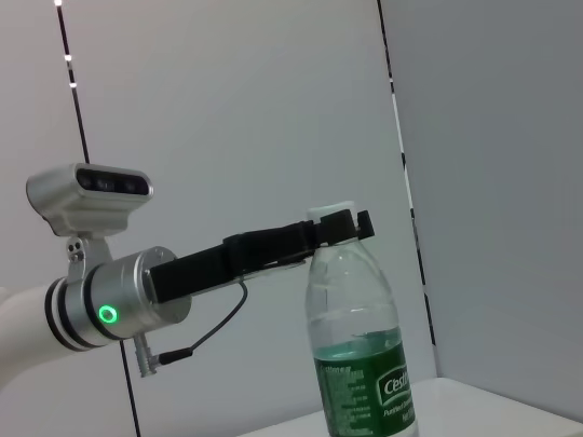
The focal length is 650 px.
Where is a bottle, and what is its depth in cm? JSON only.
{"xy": [353, 329], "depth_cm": 43.1}
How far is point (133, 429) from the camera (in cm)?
78.4
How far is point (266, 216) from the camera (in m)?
0.849
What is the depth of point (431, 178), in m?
0.871
